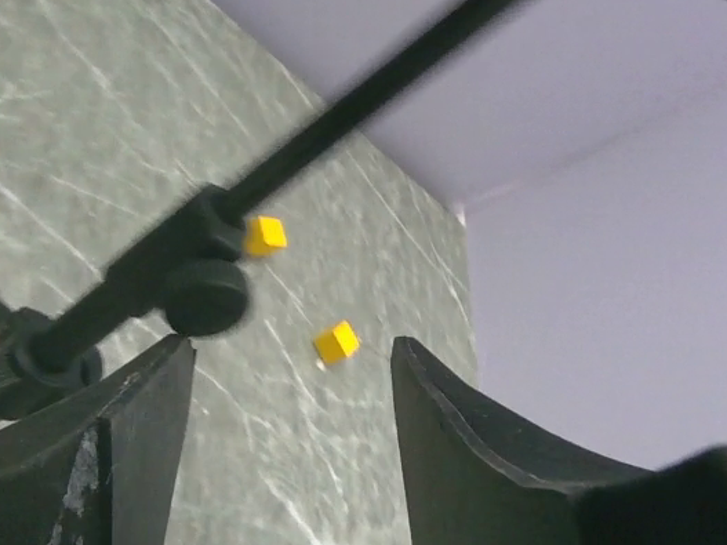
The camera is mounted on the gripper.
From the camera, how far is pixel <560, 188>?
A. 165.4 cm
B. 81.9 cm
Answer:
B. 81.9 cm
Pixel <527, 472> or pixel <577, 432>: which one is farther away from the camera?
A. pixel <527, 472>
B. pixel <577, 432>
Answer:
B. pixel <577, 432>
How much distance separates the camera from pixel <346, 32>?
A. 66.6 cm
B. 45.7 cm
C. 31.3 cm
D. 21.5 cm
Answer:
A. 66.6 cm
From the camera's viewpoint, is pixel <495, 218> closer in than pixel <466, 369>?
A. No
B. Yes
Answer:
A. No
I'm wondering how far pixel <577, 432> is from pixel <466, 369>.
A. 9.4 cm
B. 14.0 cm
Answer:
B. 14.0 cm
Checking: how far is pixel <384, 370> from my camera right now?
A. 35.9 cm
B. 59.7 cm
C. 165.7 cm
D. 99.5 cm
Answer:
B. 59.7 cm
how far between pixel <384, 370> and pixel <346, 32>
A. 37.2 cm
B. 127.1 cm
C. 68.8 cm
Answer:
A. 37.2 cm
Distance from pixel <560, 188> to pixel <495, 218>?
A. 9.5 cm
B. 5.1 cm
Answer:
A. 9.5 cm
